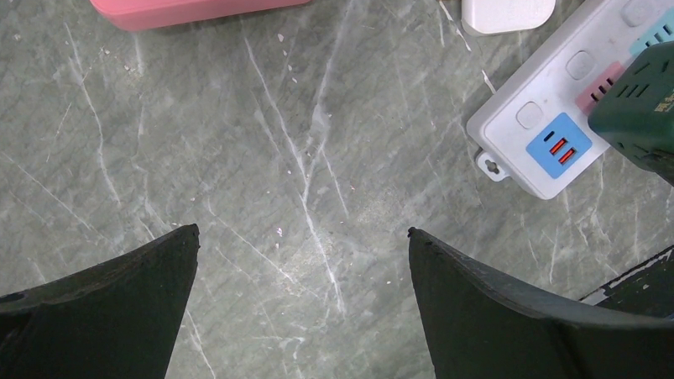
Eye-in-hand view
Suppose the dark green adapter at x=630, y=119 were carried across to the other side of the gripper. Would the gripper then be to the left of it, as the camera sees it? Answer: no
From the camera's view, if a tape measure were pulled out from the gripper to reach the white power strip at x=534, y=136, which way would it extend, left or right? Answer: right
